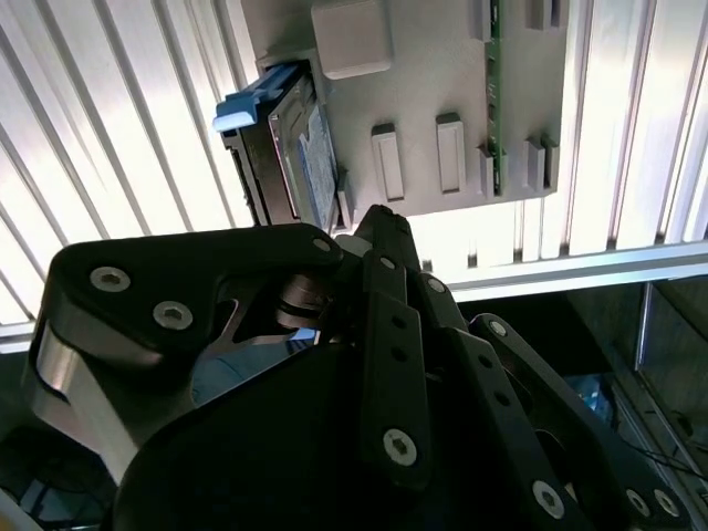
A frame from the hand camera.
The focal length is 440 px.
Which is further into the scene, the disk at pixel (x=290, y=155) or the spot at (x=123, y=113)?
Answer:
spot at (x=123, y=113)
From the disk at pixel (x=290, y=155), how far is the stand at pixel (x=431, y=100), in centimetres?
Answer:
15.4
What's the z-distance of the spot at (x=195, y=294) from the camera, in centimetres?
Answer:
8.1
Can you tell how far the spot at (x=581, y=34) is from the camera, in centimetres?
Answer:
29.0
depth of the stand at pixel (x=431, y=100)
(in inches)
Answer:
12.1
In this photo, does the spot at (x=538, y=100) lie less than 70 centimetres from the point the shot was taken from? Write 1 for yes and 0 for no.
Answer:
1
